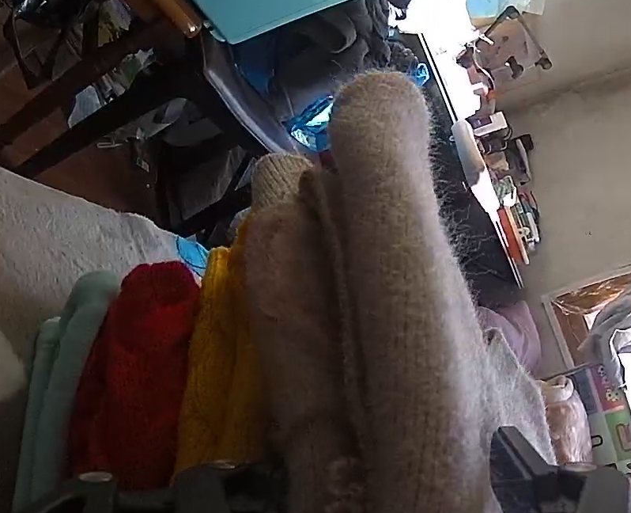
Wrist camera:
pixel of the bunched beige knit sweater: [379, 309]
